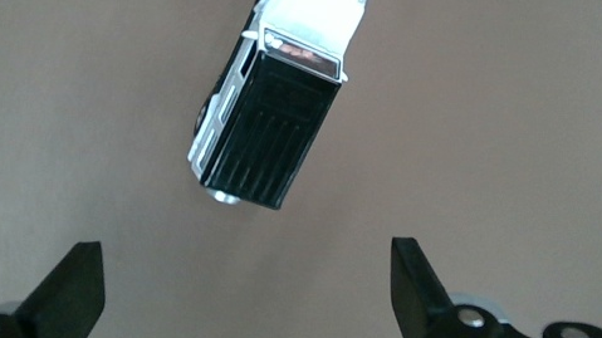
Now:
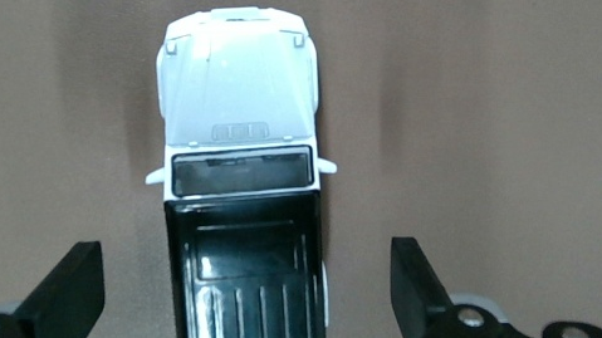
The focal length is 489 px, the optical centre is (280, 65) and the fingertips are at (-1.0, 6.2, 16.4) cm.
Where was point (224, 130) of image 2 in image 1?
[298, 27]
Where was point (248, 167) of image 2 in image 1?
[304, 54]
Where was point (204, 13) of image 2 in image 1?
out of view
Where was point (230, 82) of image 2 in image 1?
[315, 1]
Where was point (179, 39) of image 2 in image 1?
out of view
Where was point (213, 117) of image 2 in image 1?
[296, 17]
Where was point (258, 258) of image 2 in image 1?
[292, 104]
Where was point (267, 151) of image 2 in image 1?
[316, 51]
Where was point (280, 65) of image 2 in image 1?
[346, 7]
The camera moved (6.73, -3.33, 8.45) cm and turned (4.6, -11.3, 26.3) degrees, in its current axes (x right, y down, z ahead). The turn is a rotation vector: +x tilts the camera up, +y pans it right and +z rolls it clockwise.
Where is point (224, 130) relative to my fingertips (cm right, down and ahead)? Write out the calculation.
Match in image 1: (298, 27)
Lens distortion: small
Corrected for the turn = (298, 27) rotated by (-4.6, 11.3, -26.3) degrees = (383, 38)
Disparity in x = 383 − 224 = 159 px
Pixels from centre = 383 − 280 = 103 px
Depth = (focal length × move right − pixels from centre × move ahead) ÷ disparity = (489 × 6.73 − 103 × 8.45) ÷ 159 = (3290.97 − 870.35) ÷ 159 = 2420.62 ÷ 159 = 15.2 cm
Right of the camera = (x − centre x) × depth ÷ focal length = (224 − 280) × 15.2 ÷ 489 = -1.7 cm
Down from the camera = (y − centre y) × depth ÷ focal length = (130 − 65) × 15.2 ÷ 489 = 2.0 cm
From the fingertips = (right, down, depth) − fingertips = (-1.7, 2.0, 15.2) − (-1.0, 6.2, 16.4) = (-0.7, -4.2, -1.2) cm
Between the fingers? no
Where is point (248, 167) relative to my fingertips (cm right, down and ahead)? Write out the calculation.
Match in image 1: (304, 54)
Lens distortion: small
Corrected for the turn = (304, 54) rotated by (-4.6, 11.3, -26.3) degrees = (401, 60)
Disparity in x = 401 − 248 = 153 px
Pixels from centre = 401 − 280 = 121 px
Depth = (focal length × move right − pixels from centre × move ahead) ÷ disparity = (489 × 6.73 − 121 × 8.45) ÷ 153 = (3290.97 − 1022.45) ÷ 153 = 2268.52 ÷ 153 = 14.8 cm
Right of the camera = (x − centre x) × depth ÷ focal length = (248 − 280) × 14.8 ÷ 489 = -1.0 cm
Down from the camera = (y − centre y) × depth ÷ focal length = (167 − 65) × 14.8 ÷ 489 = 3.1 cm
From the fingertips = (right, down, depth) − fingertips = (-1.0, 3.1, 14.8) − (-1.0, 6.2, 16.4) = (0.0, -3.1, -1.6) cm
Between the fingers? no
